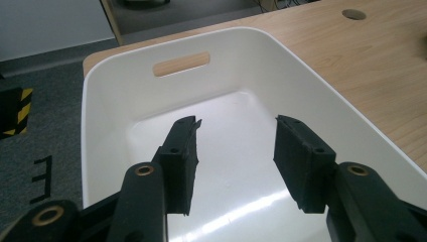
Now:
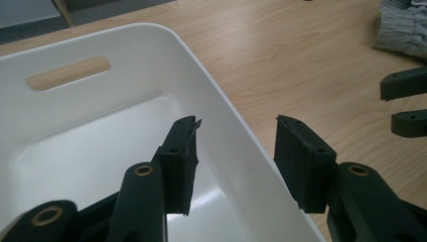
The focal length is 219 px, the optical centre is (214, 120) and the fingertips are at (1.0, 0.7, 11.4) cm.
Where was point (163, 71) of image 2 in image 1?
[246, 68]
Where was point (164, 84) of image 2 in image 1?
[244, 81]
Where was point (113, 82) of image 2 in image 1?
[207, 74]
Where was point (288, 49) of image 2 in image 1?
[344, 59]
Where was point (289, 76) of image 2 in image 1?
[348, 80]
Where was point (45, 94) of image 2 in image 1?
[160, 79]
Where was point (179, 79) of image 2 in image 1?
[262, 74]
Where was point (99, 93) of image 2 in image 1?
[195, 83]
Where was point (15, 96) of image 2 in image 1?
[141, 78]
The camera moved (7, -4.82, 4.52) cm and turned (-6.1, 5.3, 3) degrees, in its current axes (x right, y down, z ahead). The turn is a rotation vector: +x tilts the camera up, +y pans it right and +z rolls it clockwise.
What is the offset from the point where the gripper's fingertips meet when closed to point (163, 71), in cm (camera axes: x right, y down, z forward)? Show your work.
In image 1: (246, 68)
Lens distortion: small
Without the rotation = (246, 68) rotated by (6.1, -5.3, -3) degrees = (223, 42)
Disparity in x = 223 − 163 = 60 px
Pixels from centre = 223 − 214 = 9 px
Depth = (focal length × move right − pixels from centre × move ahead) / disparity = (219 × 7 − 9 × 4.52) / 60 = (1533 − 40.68) / 60 = 1492.32 / 60 = 24.9 cm
Right of the camera = (x − centre x) × depth / focal length = (163 − 214) × 24.9 / 219 = -5.8 cm
Down from the camera = (y − centre y) × depth / focal length = (71 − 120) × 24.9 / 219 = -5.6 cm
Offset = (right, down, depth) − fingertips = (-5.8, -5.6, 24.9) − (1.0, 0.7, 11.4) = (-6.8, -6.3, 13.5) cm
If I closed now, would that point be between the fingertips? no
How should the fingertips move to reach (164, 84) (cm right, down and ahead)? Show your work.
In image 1: (244, 81)
Lens distortion: small
Without the rotation = (244, 81) rotated by (6.1, -5.3, -3) degrees = (221, 56)
Disparity in x = 221 − 164 = 57 px
Pixels from centre = 221 − 214 = 7 px
Depth = (focal length × move right − pixels from centre × move ahead) / disparity = (219 × 7 − 7 × 4.52) / 57 = (1533 − 31.64) / 57 = 1501.36 / 57 = 26.3 cm
Right of the camera = (x − centre x) × depth / focal length = (164 − 214) × 26.3 / 219 = -6.0 cm
Down from the camera = (y − centre y) × depth / focal length = (84 − 120) × 26.3 / 219 = -4.3 cm
Offset = (right, down, depth) − fingertips = (-6.0, -4.3, 26.3) − (1.0, 0.7, 11.4) = (-7.0, -5.0, 14.9) cm
If I closed now, would that point be between the fingertips? no
